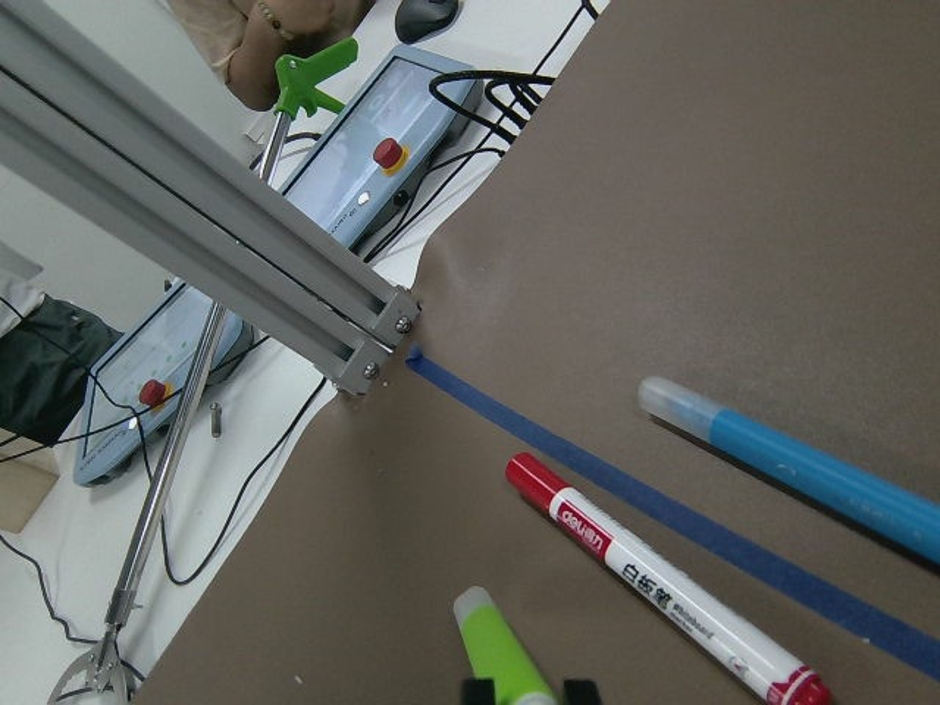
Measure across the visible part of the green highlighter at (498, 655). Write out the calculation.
Actual size ≈ 1.6 cm
Opposite edges: (473, 671), (518, 643)
Size in the image = sqrt((518 - 473)^2 + (671 - 643)^2) = 53 px
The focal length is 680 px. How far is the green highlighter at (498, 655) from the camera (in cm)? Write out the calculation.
Depth = focal length * actual size / size in the image = 680 * 1.6 / 53 = 20.5 cm
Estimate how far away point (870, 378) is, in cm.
23.7
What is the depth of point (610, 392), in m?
0.301
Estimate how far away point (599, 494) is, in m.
0.279
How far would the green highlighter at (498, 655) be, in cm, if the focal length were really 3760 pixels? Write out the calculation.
Depth = focal length * actual size / size in the image = 3760 * 1.6 / 53 = 113.5 cm
